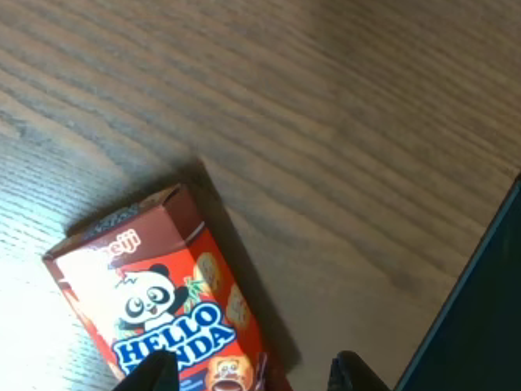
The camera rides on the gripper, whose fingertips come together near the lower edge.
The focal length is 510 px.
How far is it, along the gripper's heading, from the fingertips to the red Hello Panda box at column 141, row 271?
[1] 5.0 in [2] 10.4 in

1

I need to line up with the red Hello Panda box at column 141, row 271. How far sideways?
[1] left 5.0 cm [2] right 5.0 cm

1

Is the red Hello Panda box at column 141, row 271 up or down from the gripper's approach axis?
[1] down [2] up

1

